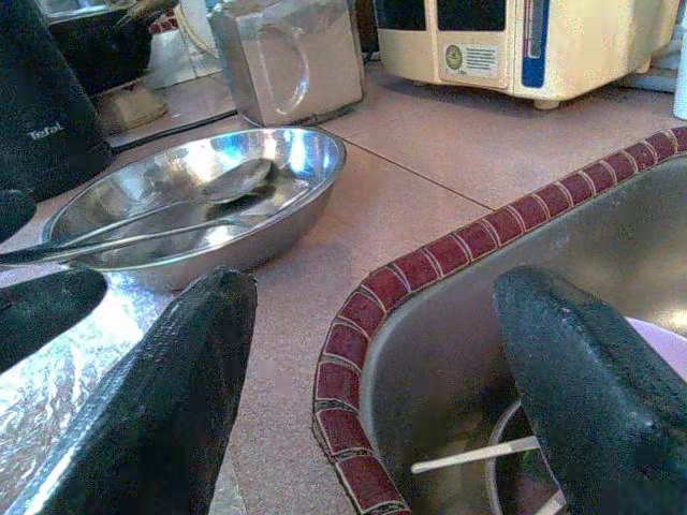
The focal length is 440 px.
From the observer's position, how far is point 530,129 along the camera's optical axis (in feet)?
1.018

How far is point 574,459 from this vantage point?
0.231ft

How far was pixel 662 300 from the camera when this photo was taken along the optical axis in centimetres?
29.2

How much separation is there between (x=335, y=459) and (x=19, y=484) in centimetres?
10.9

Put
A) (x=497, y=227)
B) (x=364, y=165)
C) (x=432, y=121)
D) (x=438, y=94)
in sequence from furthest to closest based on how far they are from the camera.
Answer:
(x=438, y=94)
(x=432, y=121)
(x=364, y=165)
(x=497, y=227)

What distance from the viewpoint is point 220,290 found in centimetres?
8.5

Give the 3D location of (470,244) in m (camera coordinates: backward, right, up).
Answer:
(-0.219, 0.065, 0.005)

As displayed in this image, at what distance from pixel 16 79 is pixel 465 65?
0.361 meters

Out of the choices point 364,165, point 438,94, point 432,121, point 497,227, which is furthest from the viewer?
point 438,94

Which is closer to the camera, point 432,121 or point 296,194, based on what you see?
point 296,194

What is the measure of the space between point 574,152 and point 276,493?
0.258 metres

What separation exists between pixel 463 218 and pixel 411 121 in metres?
0.162

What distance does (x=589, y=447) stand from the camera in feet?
0.217

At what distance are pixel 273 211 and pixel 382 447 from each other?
0.539 feet

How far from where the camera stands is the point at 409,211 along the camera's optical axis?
0.814 feet

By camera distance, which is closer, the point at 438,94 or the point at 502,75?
the point at 502,75

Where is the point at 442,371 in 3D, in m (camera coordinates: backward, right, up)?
(-0.231, 0.054, -0.063)

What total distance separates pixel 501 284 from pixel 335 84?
0.342m

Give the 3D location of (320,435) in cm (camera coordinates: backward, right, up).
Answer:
(-14.0, -0.7, -5.9)

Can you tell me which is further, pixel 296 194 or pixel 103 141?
pixel 103 141

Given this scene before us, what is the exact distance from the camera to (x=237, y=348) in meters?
0.088

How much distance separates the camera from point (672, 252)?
281mm

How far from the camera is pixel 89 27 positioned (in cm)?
47.2
